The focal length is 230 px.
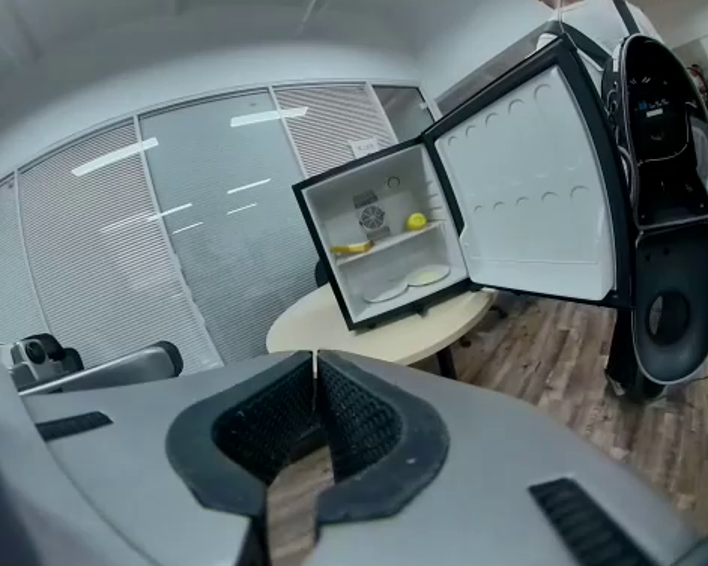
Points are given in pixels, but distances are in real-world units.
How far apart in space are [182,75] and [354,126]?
5.224ft

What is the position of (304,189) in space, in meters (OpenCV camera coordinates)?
(-0.133, -0.257, 0.579)

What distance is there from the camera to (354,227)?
0.819m

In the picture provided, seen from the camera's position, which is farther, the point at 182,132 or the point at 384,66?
the point at 384,66

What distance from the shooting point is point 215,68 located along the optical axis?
3.701 ft

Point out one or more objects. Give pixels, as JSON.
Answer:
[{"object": "door", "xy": [532, 188]}]

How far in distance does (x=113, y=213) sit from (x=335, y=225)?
1.546 meters

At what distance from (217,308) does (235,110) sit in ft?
5.015

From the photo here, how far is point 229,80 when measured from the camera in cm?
120.5

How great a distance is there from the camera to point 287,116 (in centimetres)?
150.5

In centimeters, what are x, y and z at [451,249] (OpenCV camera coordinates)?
(31.2, -9.7, 70.5)

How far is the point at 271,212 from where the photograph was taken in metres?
1.491

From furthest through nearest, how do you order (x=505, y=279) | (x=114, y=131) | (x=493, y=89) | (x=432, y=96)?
(x=432, y=96) > (x=114, y=131) > (x=505, y=279) > (x=493, y=89)

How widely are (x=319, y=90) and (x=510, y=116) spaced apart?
2034 mm

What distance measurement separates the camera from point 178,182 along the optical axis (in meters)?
1.153

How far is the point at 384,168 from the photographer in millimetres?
690

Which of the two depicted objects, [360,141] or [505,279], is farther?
[360,141]

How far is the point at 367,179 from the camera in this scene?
0.763 metres
